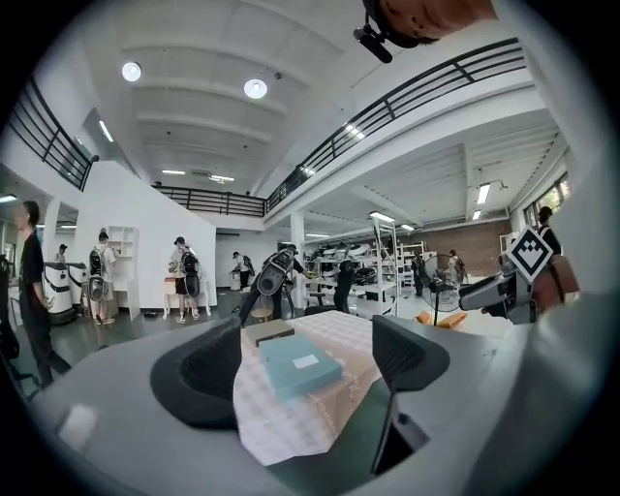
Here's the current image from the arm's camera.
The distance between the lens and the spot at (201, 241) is 102.0 inches.
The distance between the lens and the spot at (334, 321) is 36.2 inches.
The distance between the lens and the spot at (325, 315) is 40.5 inches.
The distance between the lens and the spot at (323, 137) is 147.3 inches.
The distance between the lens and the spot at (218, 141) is 145.0 inches.
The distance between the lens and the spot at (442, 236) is 164.6 inches.
